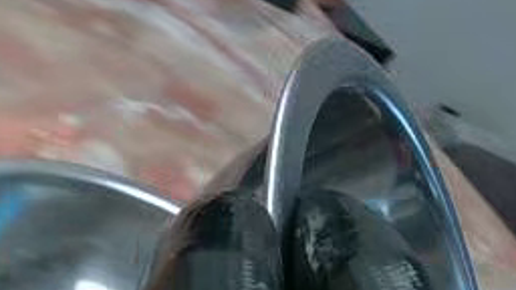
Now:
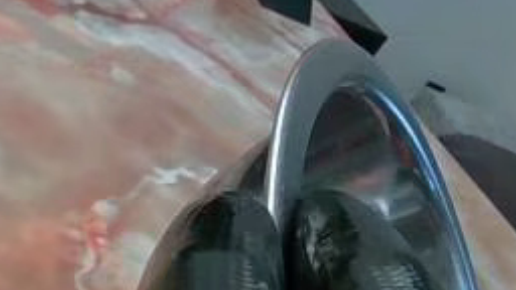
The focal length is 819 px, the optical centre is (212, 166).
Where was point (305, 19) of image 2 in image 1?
[292, 8]
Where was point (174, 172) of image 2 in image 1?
[143, 104]
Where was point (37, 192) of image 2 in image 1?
[9, 100]
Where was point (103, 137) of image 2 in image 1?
[78, 70]
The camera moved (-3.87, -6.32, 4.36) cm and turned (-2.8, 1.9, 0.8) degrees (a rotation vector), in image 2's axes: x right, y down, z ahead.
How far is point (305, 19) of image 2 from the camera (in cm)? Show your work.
Match in image 1: (292, 8)
Lens distortion: small
With the camera's turn undone = (292, 8) rotated by (2.8, -1.9, -0.8) degrees = (263, -34)
Shift in y = -34 − 19 = -53 px
Pixels from centre = -34 − 166 = -200 px
Depth = (focal length × move down − pixels from centre × move ahead) / shift = (819 × (-6.32) − (-200) × 4.36) / (-53) = (-5176.08 − (-872)) / (-53) = -4304.08 / (-53) = 81.2 cm
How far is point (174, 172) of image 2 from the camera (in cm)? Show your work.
Match in image 1: (143, 104)
Lens distortion: small
With the camera's turn undone = (143, 104) rotated by (2.8, -1.9, -0.8) degrees = (114, 64)
Shift in y = 64 − 172 = -108 px
Pixels from centre = 64 − 166 = -102 px
Depth = (focal length × move down − pixels from centre × move ahead) / shift = (819 × (-6.32) − (-102) × 4.36) / (-108) = (-5176.08 − (-444.72)) / (-108) = -4731.36 / (-108) = 43.8 cm
